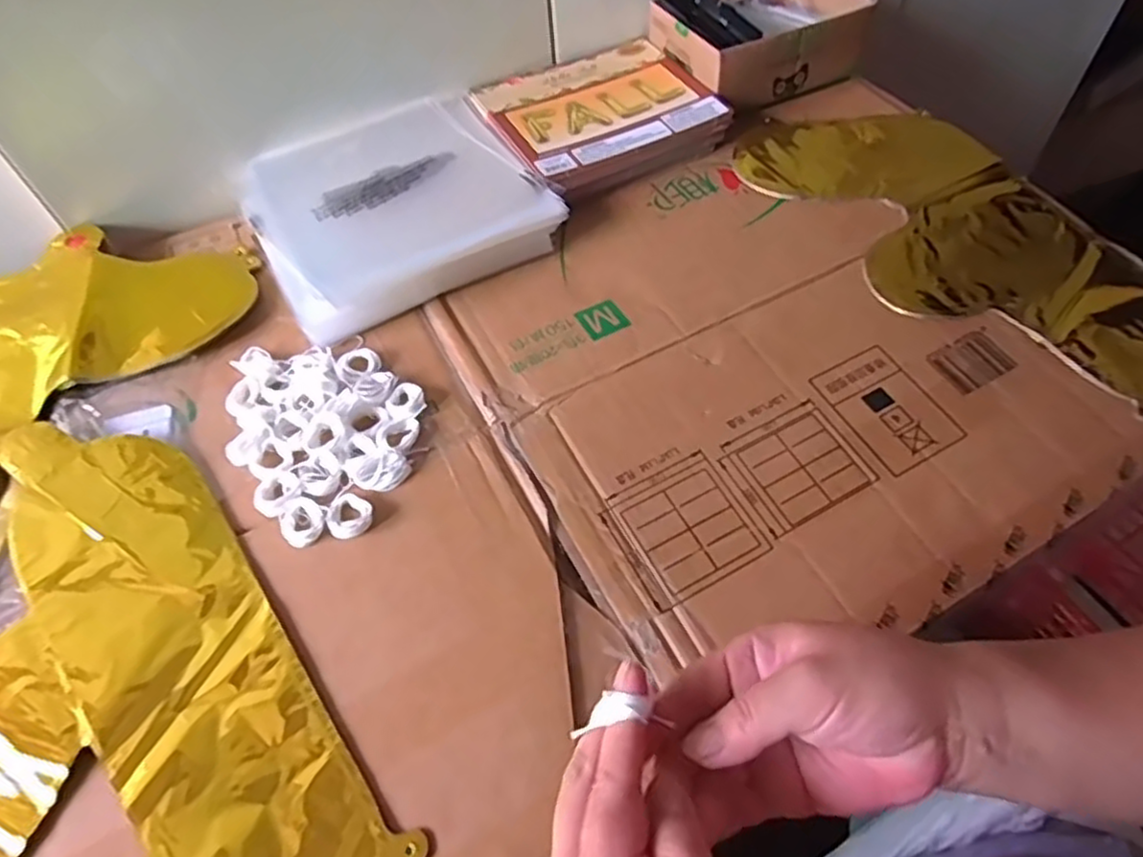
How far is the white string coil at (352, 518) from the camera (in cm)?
44.0
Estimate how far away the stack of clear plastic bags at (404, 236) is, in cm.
59.4
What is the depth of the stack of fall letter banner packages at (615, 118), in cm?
66.3
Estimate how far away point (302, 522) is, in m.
0.435
